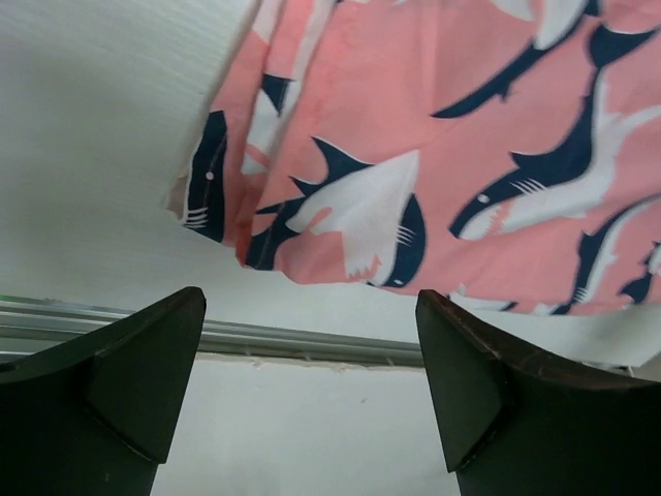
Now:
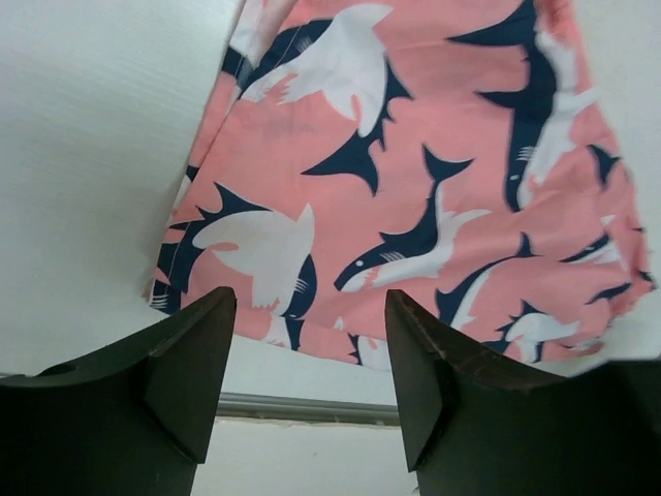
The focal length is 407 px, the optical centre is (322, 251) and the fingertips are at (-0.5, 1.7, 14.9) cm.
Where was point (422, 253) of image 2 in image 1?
[571, 180]
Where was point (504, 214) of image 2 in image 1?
out of view
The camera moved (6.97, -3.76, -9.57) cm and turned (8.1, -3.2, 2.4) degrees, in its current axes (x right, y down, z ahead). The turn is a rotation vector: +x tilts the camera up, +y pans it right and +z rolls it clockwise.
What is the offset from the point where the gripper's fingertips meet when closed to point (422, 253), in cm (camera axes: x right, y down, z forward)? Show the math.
Match in image 1: (571, 180)
Lens distortion: small
Without the rotation = (571, 180) rotated by (-8.1, 3.2, -2.4) degrees = (597, 226)
Shift in x = 597 - 422 = 175 px
Pixels from centre = 597 - 322 = 275 px
Depth = (focal length · move right - pixels from centre · move ahead) / shift = (407 · 6.97 - 275 · (-9.57)) / 175 = (2836.79 - (-2631.75)) / 175 = 5468.54 / 175 = 31.2 cm
Right of the camera = (x - centre x) · depth / focal length = (422 - 322) · 31.2 / 407 = 7.7 cm
Down from the camera = (y - centre y) · depth / focal length = (253 - 251) · 31.2 / 407 = 0.2 cm
From the fingertips = (right, down, depth) - fingertips = (7.7, 0.2, 31.2) - (-0.5, 1.7, 14.9) = (8.2, -1.5, 16.3) cm
Between the fingers? no
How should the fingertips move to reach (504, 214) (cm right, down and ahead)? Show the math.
Match in image 1: out of view, so can't triangulate
Depth ≈ 32.7 cm
Right of the camera = (x - centre x) · depth / focal length = (504 - 322) · 32.7 / 407 = 14.6 cm
Down from the camera = (y - centre y) · depth / focal length = (214 - 251) · 32.7 / 407 = -3.0 cm
From the fingertips = (right, down, depth) - fingertips = (14.6, -3.0, 32.7) - (-0.5, 1.7, 14.9) = (15.1, -4.7, 17.8) cm
Between the fingers? no
